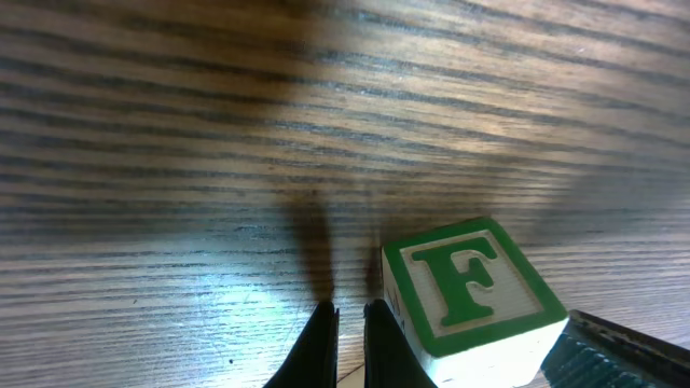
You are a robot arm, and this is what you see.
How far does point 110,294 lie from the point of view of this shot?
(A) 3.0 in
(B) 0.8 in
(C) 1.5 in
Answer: (A) 3.0 in
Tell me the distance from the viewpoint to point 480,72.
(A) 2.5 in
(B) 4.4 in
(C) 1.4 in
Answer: (A) 2.5 in
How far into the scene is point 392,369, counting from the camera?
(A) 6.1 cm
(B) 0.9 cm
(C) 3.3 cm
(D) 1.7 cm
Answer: (A) 6.1 cm
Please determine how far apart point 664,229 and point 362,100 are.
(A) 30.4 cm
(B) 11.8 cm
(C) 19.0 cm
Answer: (B) 11.8 cm
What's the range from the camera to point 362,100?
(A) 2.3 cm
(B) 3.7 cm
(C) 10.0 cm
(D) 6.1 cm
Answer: (D) 6.1 cm
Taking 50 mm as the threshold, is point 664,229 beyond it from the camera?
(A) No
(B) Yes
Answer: (B) Yes
